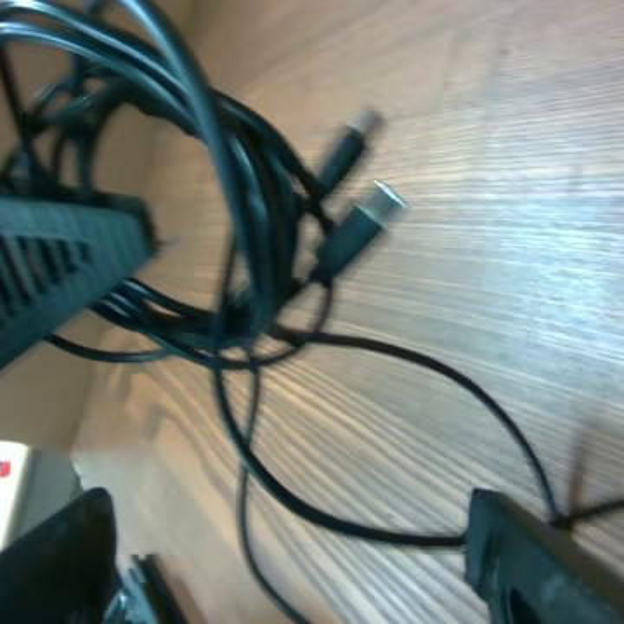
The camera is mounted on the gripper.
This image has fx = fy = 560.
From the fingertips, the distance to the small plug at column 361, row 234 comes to 59 mm.
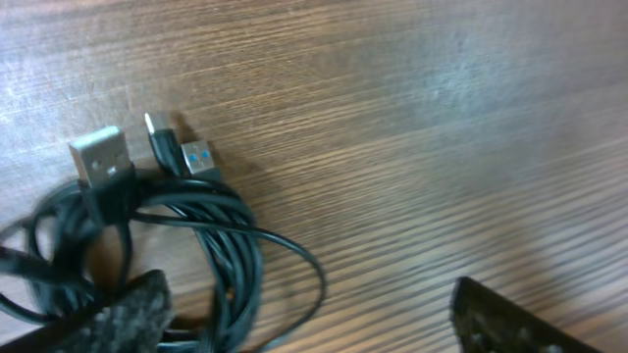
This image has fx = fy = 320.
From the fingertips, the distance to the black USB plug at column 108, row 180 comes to 76 mm.
